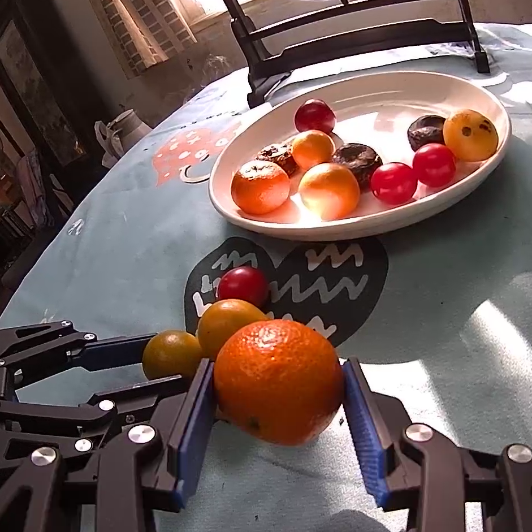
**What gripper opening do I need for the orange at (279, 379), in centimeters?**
about 4.3 centimeters

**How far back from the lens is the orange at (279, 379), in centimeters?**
about 10.0 centimeters

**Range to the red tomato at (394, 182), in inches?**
about 8.1 inches

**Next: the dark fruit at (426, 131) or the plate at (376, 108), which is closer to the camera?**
the dark fruit

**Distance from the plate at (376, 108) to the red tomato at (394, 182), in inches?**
about 6.7 inches

